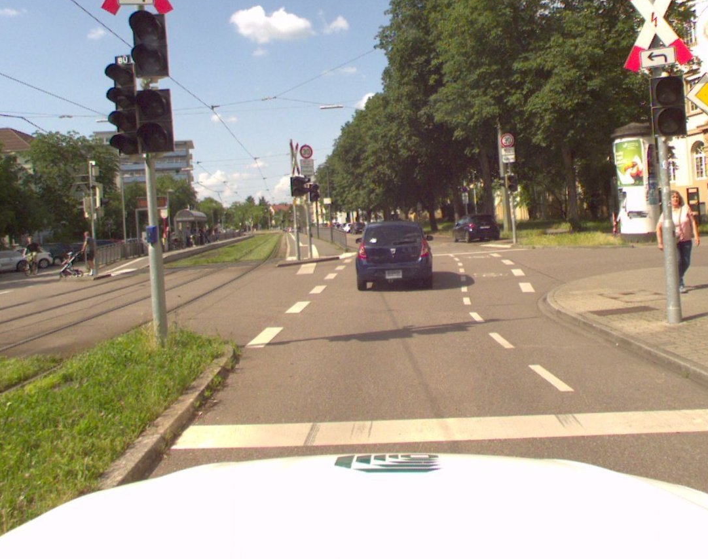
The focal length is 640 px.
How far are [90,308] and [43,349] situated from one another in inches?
196

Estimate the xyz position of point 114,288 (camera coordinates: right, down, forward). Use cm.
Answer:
(-684, 21, 1876)

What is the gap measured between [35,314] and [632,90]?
976 inches

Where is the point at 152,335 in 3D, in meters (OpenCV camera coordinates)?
(-2.62, 0.69, 8.57)

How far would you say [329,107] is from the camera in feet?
117

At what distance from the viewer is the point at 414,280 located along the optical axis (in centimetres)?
1419

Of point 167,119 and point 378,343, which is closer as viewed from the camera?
point 167,119

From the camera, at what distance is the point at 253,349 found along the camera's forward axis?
26.4 feet

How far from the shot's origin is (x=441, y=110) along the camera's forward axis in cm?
3126

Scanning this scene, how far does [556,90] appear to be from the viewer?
23.4 metres

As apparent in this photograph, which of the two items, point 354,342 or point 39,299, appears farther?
point 39,299

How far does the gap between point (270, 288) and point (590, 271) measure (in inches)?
313

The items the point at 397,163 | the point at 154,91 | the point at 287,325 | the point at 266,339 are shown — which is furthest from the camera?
the point at 397,163

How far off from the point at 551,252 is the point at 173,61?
16.9m

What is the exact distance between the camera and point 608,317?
8.79 metres

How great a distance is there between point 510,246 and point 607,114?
6.47 m

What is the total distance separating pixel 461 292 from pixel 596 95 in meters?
16.0

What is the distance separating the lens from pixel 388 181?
55983 mm

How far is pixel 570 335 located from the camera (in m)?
8.24

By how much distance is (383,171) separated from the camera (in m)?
48.5

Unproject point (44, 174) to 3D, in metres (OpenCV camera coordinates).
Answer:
(-30.65, -10.48, 63.84)

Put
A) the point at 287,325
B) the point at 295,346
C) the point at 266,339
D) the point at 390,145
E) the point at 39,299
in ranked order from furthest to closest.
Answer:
the point at 390,145
the point at 39,299
the point at 287,325
the point at 266,339
the point at 295,346
